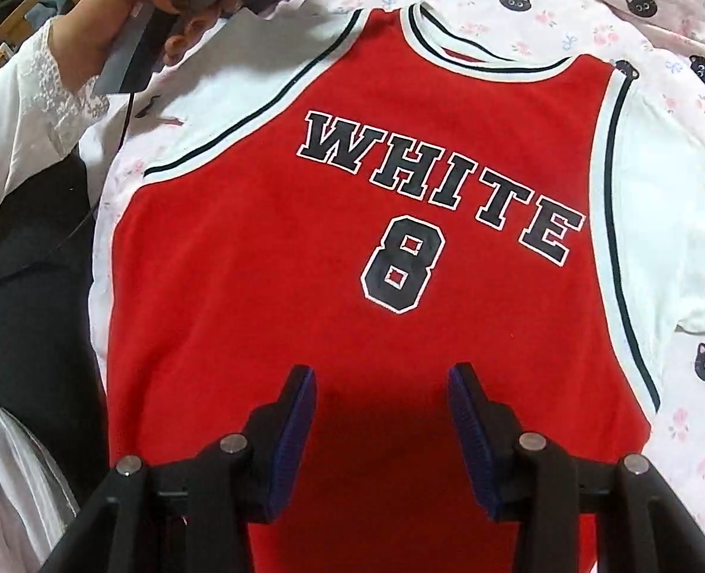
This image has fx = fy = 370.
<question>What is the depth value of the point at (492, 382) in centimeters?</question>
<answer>15.2 centimetres</answer>
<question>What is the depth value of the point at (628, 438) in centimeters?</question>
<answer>13.1 centimetres</answer>
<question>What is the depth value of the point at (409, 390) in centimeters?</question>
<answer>15.4 centimetres</answer>
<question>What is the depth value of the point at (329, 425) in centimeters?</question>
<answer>15.3 centimetres</answer>
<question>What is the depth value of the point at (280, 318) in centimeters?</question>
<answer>16.8 centimetres</answer>
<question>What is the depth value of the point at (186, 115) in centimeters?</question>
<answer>23.5 centimetres</answer>
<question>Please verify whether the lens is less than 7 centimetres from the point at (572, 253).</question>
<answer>nope</answer>
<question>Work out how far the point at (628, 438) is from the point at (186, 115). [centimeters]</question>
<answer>35.0 centimetres</answer>
